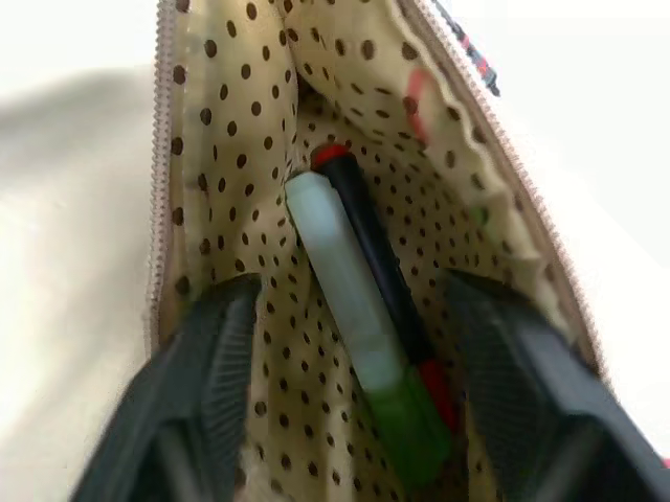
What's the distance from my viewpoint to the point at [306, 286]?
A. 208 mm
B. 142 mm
B. 142 mm
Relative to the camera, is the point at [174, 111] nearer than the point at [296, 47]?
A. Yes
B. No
A. Yes
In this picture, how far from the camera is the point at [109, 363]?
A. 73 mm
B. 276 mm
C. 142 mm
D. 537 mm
C. 142 mm
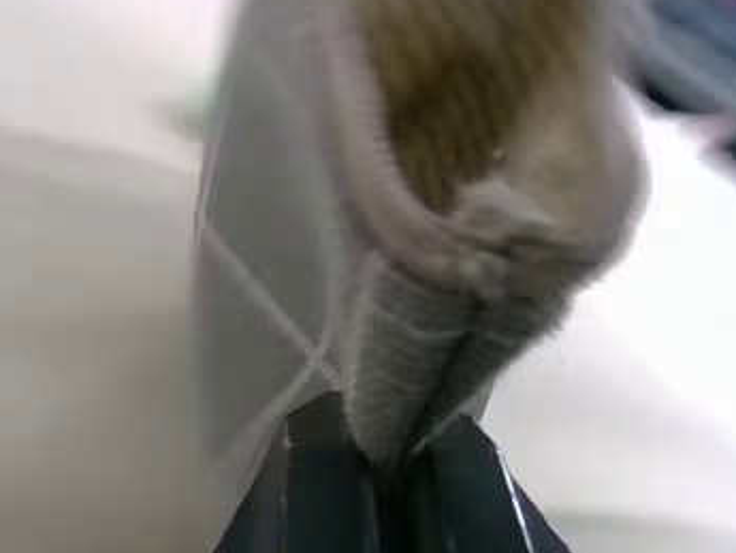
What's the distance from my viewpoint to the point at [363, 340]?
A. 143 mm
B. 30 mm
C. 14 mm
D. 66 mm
D. 66 mm
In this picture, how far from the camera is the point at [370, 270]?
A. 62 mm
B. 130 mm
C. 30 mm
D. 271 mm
A. 62 mm
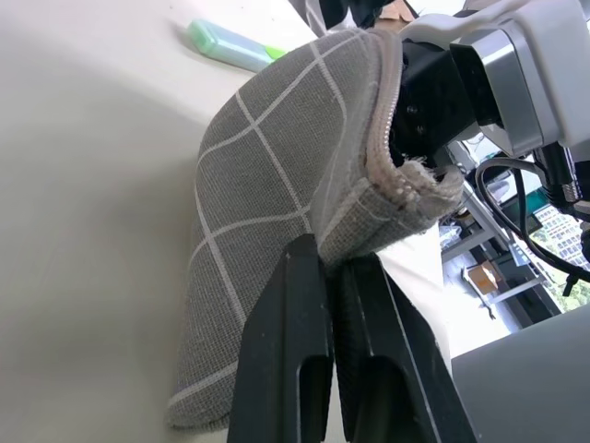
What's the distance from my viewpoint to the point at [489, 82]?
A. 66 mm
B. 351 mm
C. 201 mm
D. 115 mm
D. 115 mm
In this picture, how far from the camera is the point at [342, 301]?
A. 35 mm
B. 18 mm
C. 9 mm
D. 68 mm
D. 68 mm
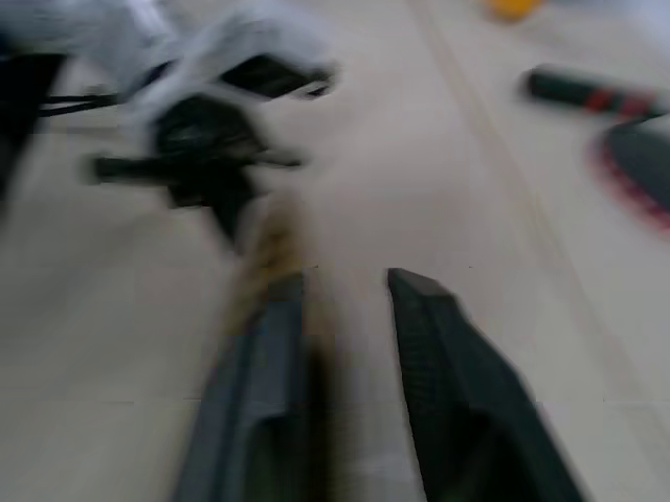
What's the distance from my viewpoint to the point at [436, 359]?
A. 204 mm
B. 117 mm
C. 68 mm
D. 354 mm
C. 68 mm
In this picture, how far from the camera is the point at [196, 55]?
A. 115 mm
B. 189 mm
B. 189 mm
